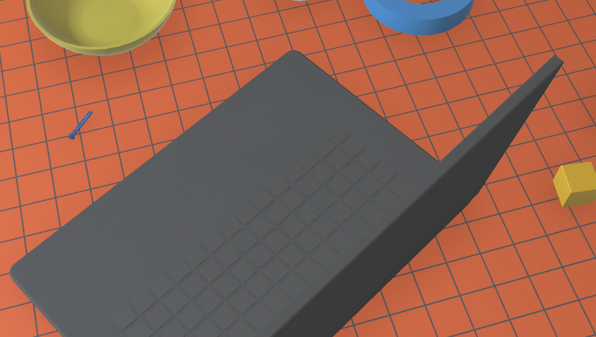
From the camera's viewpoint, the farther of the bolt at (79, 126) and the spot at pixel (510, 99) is the bolt at (79, 126).
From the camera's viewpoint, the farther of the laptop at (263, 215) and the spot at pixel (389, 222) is the laptop at (263, 215).
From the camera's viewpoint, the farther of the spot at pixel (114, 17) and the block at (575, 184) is the spot at pixel (114, 17).
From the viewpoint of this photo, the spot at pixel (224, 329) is 0.66 metres away.
